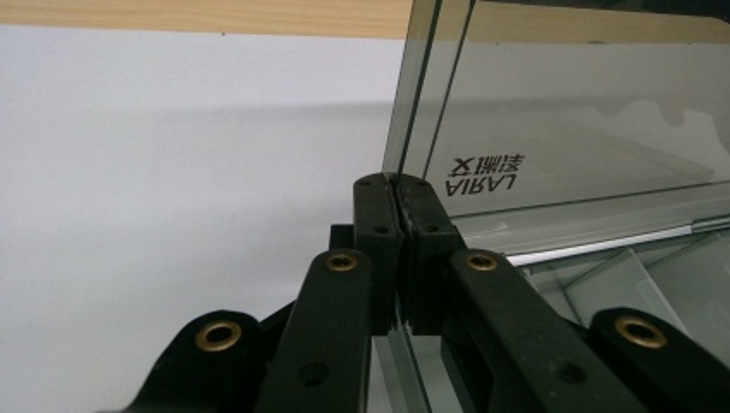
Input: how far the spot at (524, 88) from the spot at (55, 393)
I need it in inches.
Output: 6.6 in.
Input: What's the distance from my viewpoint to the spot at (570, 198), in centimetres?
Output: 16.1 cm.
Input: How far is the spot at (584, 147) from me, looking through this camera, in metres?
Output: 0.137 m.
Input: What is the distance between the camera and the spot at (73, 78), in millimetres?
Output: 189 mm.
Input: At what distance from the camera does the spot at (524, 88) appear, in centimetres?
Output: 10.0 cm.
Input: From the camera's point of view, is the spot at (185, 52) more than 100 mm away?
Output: Yes.
